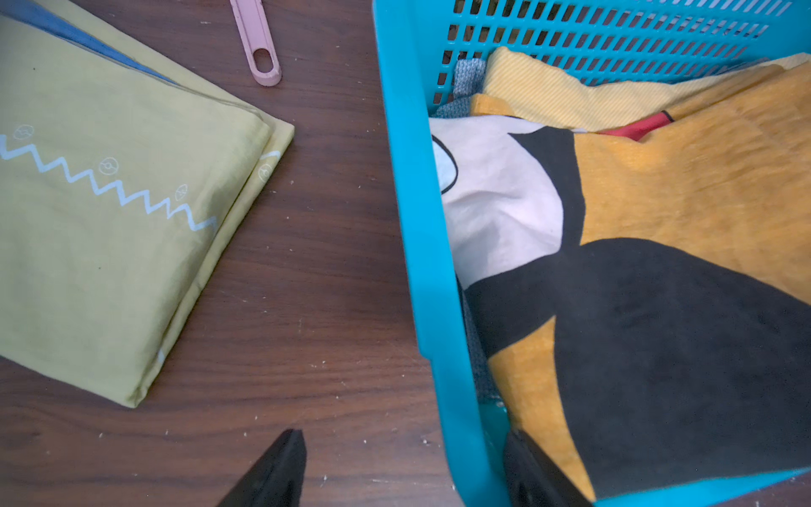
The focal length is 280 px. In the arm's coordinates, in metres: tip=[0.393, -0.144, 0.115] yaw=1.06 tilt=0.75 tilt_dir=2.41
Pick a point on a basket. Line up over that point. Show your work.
Basket: at (668, 41)
Where the gripper would land: (375, 383)
Offset right in the picture ≈ 0.195 m
Offset up in the picture ≈ 0.217 m
Picture right, in the arm's axes = (cos(yaw), sin(yaw)) = (cos(1.06), sin(1.06)) = (0.489, 0.872)
Picture up, in the arm's axes = (-sin(yaw), cos(yaw)) = (-0.872, 0.489)
Move = offset right × picture right + offset up × picture up = 0.195 × (0.489, 0.872) + 0.217 × (-0.872, 0.489) = (-0.094, 0.276) m
New position = tip + move = (0.393, -0.144) + (-0.094, 0.276) = (0.299, 0.132) m
Distance to move = √((-0.094)² + 0.276²) = 0.292 m
Lined up already (within 0.02 m)? 0.292 ≥ 0.02, so no
